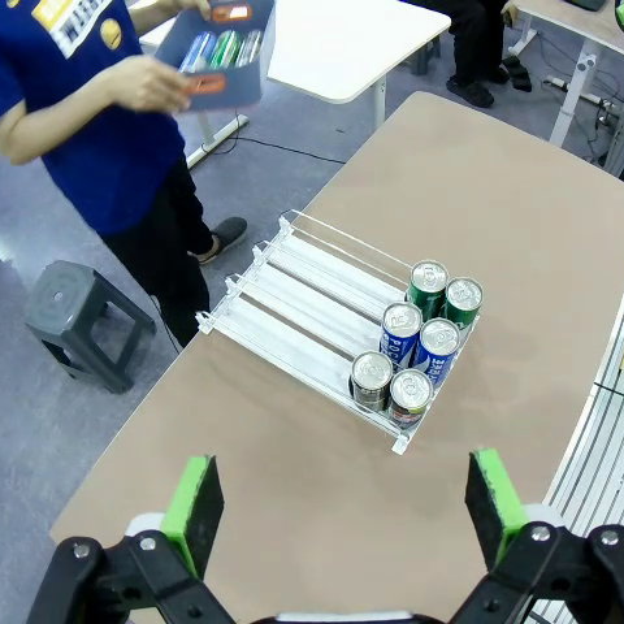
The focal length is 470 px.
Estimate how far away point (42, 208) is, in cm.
209.1
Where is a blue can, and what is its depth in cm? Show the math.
Location: (437, 347)
Edges: (417, 345), (453, 357)
Span in pixels = √((453 - 417)² + (357 - 345)²) = 38 px
Physical span ≈ 4.7 cm
Distance = focal length × physical span / span in pixels = 470 × 4.7 / 38 = 58.1 cm
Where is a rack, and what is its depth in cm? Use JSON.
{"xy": [312, 295], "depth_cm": 76.4}
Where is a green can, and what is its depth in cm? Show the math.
Location: (428, 276)
Edges: (408, 287), (443, 294)
Span in pixels = √((443 - 408)² + (294 - 287)²) = 36 px
Physical span ≈ 4.8 cm
Distance = focal length × physical span / span in pixels = 470 × 4.8 / 36 = 62.7 cm
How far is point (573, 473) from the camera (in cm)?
74.1
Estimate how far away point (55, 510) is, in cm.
139.1
